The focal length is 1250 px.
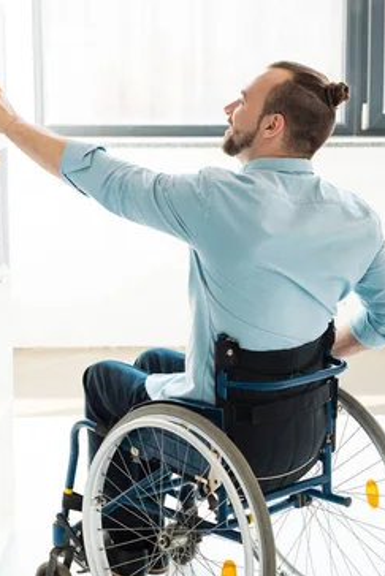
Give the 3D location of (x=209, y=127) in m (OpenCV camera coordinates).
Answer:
(0.08, -0.70, 5.46)

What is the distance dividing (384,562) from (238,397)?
0.84 metres

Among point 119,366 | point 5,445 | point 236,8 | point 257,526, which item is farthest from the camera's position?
point 236,8

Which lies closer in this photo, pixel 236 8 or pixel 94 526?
pixel 94 526

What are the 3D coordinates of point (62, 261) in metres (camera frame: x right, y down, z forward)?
(-0.56, -0.11, 5.41)

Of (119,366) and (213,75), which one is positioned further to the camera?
(213,75)

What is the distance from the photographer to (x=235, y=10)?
5.36 m

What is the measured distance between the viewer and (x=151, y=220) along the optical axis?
7.69 feet

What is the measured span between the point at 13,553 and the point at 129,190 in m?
1.13

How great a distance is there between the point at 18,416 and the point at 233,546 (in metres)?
1.49

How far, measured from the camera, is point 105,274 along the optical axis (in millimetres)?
5437

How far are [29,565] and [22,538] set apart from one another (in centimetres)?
17

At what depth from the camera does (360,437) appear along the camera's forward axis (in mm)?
4310

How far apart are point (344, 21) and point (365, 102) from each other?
36cm

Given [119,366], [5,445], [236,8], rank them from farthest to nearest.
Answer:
[236,8] → [5,445] → [119,366]

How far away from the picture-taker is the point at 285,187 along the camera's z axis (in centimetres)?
236

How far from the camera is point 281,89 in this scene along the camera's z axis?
241 centimetres

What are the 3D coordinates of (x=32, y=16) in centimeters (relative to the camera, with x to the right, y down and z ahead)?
(-68, -115, 525)

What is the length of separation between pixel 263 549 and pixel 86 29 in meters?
3.54

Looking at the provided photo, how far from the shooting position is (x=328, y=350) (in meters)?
2.47

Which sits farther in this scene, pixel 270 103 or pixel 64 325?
pixel 64 325

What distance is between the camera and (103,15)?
5311 millimetres

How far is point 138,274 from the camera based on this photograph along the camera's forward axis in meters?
5.44
